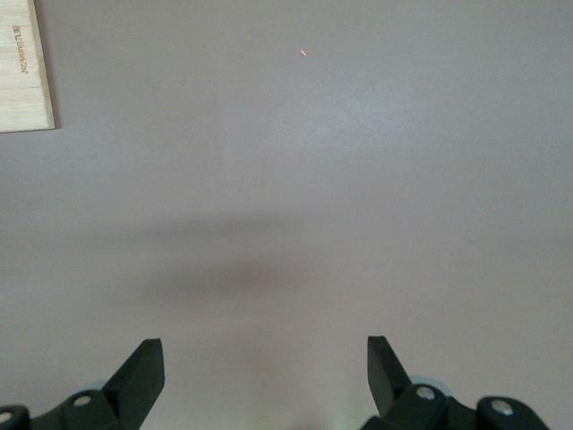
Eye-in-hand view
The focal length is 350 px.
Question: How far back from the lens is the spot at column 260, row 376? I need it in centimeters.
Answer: 63.1 cm

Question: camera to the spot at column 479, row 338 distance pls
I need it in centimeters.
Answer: 61.2 cm

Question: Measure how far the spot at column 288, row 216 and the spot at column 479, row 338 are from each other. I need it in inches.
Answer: 15.9 in

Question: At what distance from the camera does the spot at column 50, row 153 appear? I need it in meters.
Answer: 0.576 m

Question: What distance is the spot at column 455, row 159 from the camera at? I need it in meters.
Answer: 0.567 m

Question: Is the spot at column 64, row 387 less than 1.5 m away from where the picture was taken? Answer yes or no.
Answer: Yes

